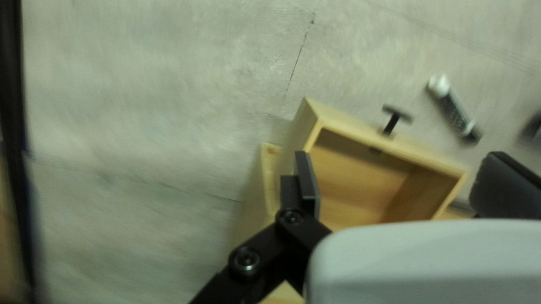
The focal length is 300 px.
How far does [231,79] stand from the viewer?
374 mm

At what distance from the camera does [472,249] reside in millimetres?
73

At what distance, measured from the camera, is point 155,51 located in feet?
1.162

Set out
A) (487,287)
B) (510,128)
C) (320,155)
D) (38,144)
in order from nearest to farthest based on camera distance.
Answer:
1. (487,287)
2. (320,155)
3. (38,144)
4. (510,128)

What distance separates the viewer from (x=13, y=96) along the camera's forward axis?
367 millimetres

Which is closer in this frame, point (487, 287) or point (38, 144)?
point (487, 287)

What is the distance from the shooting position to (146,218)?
0.461m

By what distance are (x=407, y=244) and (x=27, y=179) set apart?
1.654 feet

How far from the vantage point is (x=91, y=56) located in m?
0.352

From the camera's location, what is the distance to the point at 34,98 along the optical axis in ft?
1.215

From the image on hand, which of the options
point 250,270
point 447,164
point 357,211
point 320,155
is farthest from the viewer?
point 357,211

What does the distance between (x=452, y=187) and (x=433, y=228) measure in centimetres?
23.6

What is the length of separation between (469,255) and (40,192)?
1.701 feet

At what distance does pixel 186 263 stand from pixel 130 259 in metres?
0.092

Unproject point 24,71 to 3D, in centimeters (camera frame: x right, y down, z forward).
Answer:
(-29.0, -9.6, 35.6)

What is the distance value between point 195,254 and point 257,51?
1.114 feet

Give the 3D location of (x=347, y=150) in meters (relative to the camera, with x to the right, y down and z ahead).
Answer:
(0.083, -0.003, 0.325)

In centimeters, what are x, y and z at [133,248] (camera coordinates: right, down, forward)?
(-21.9, 15.3, 48.5)

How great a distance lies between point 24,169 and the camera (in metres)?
0.407

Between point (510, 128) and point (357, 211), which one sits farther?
point (510, 128)

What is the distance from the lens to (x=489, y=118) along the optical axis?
41.9cm

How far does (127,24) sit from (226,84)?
0.127 metres

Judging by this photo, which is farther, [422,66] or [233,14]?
[422,66]
